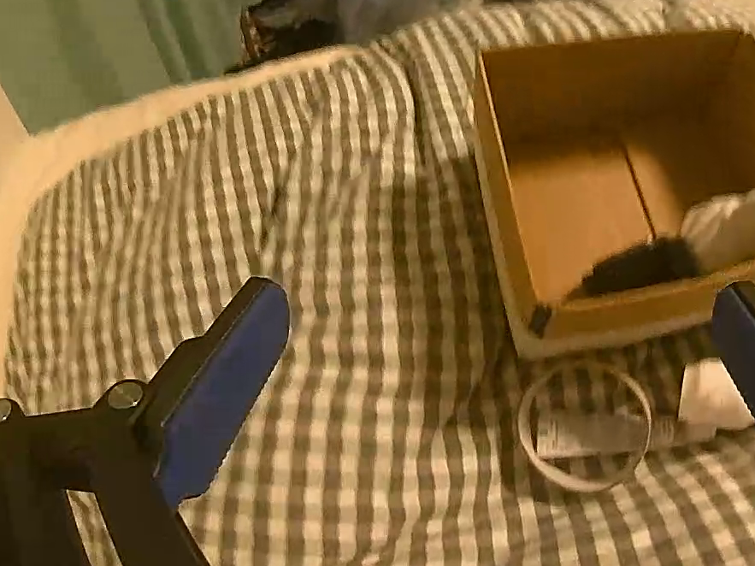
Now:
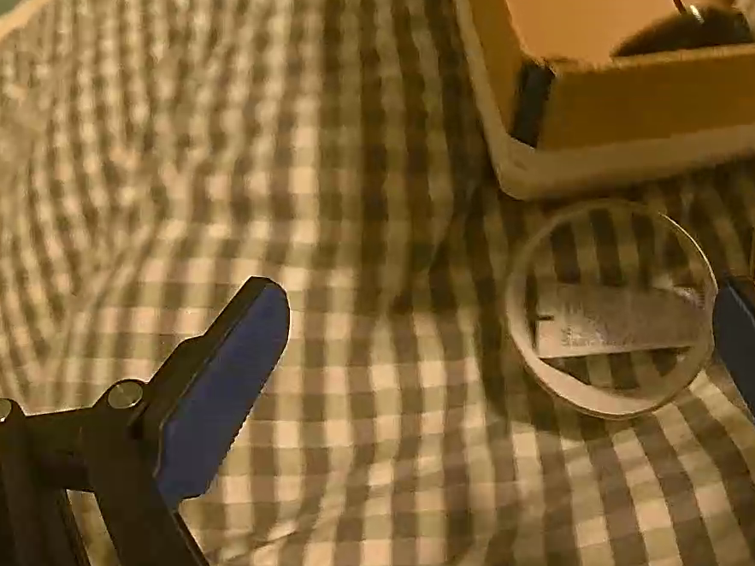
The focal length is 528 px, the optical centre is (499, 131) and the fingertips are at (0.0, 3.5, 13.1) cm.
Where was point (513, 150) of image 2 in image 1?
[526, 335]
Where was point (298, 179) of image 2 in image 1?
[385, 343]
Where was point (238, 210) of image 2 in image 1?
[344, 360]
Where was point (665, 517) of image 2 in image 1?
[612, 547]
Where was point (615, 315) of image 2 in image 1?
[587, 432]
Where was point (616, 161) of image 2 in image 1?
[589, 342]
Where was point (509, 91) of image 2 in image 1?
[527, 314]
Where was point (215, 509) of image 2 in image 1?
[332, 544]
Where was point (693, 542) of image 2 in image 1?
[628, 561]
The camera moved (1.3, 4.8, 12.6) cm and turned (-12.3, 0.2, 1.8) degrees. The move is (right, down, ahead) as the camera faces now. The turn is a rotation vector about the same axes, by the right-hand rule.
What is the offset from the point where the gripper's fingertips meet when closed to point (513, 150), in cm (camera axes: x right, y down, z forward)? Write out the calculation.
Match in image 1: (526, 335)
Lens distortion: too large to triangulate
Depth ≈ 18.0 cm
Right of the camera = (x - centre x) * depth / focal length = (513 - 499) * 18.0 / 528 = 0.5 cm
Down from the camera = (y - centre y) * depth / focal length = (150 - 131) * 18.0 / 528 = 0.6 cm
From the fingertips = (right, down, depth) - fingertips = (0.5, 0.6, 18.0) - (0.0, 3.5, 13.1) = (0.5, -2.9, 4.9) cm
Between the fingers? no
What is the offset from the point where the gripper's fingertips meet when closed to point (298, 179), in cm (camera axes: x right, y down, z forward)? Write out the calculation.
Match in image 1: (385, 343)
Lens distortion: large, but it has little effect on this depth
Corrected for the turn = (385, 343) rotated by (12.3, -0.2, -1.8) degrees = (395, 223)
Disparity in x = 395 - 298 = 97 px
Pixels from centre = 395 - 499 = -104 px
Depth = (focal length * move right - pixels from centre * move ahead) / disparity = (528 * 1.3 - (-104) * 12.6) / 97 = (686.4 - (-1310.4)) / 97 = 1996.8 / 97 = 20.6 cm
Right of the camera ≈ -8.3 cm
Down from the camera ≈ 2.0 cm
From the fingertips = (right, down, depth) - fingertips = (-8.3, 2.0, 20.6) - (0.0, 3.5, 13.1) = (-8.3, -1.5, 7.5) cm
Between the fingers? no
